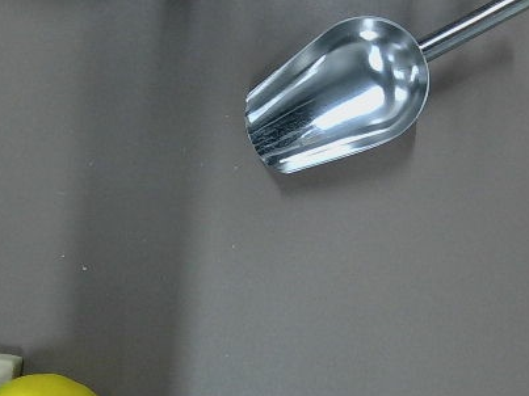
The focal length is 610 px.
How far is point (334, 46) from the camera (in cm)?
46.4
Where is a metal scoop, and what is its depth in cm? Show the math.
Location: (353, 88)
Endpoints: (357, 17), (422, 109)
Span in the image = √((422 - 357)² + (109 - 17)²) = 113 px
Actual span ≈ 8.5 cm
Depth = focal length × actual span / span in the image = 610 × 8.5 / 113 = 45.9 cm
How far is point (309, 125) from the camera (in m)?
0.472
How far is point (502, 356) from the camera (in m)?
0.490
